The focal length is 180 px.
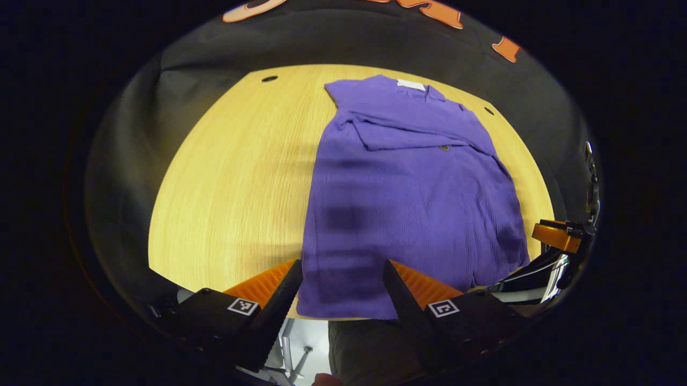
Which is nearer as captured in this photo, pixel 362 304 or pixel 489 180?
pixel 362 304

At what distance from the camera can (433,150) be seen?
0.902ft

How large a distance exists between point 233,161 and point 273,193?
11.5cm

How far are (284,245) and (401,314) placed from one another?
6.57 inches

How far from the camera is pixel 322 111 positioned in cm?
31.4

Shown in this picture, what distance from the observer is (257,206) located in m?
0.221

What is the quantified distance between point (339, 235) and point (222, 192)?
0.198 m

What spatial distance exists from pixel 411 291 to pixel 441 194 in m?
0.200

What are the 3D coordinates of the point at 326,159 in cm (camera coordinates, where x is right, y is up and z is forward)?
(-2.5, 6.3, 25.2)

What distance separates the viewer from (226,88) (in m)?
0.480

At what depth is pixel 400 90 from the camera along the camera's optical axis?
37.4 cm

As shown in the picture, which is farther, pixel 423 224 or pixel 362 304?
pixel 423 224

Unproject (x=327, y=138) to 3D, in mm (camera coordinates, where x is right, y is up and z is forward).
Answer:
(-25, 110, 271)

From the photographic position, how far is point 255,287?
8.9 centimetres

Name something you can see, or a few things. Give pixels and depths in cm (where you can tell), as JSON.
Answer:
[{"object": "wooden table", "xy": [236, 187], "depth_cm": 23.1}, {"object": "metal stand", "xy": [300, 359]}, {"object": "purple button-up shirt", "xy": [408, 198], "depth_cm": 23.3}]

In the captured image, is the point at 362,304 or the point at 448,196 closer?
the point at 362,304

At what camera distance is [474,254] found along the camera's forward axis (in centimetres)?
19.6

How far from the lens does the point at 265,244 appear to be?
7.86 inches
